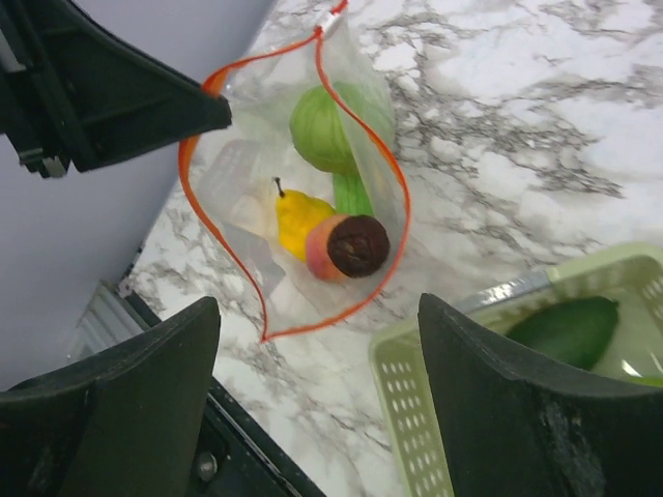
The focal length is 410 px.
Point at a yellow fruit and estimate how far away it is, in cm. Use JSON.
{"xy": [300, 212], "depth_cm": 41.1}
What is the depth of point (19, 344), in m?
0.63
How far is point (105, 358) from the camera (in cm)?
8.9
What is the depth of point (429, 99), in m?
0.45
